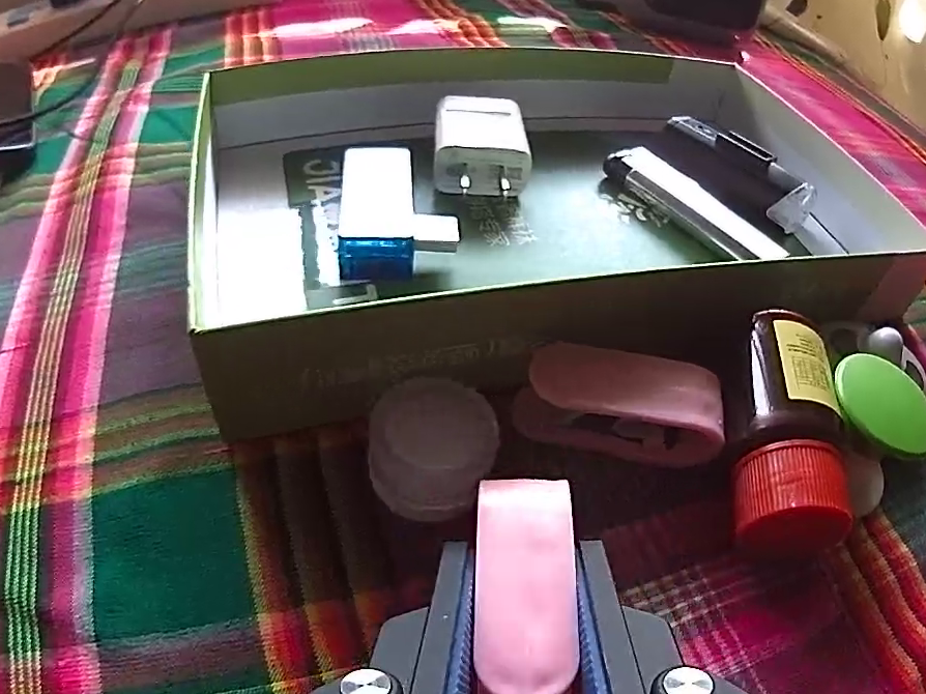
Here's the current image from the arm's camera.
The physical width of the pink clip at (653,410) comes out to 0.025 meters.
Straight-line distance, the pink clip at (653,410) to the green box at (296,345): 0.077 meters.
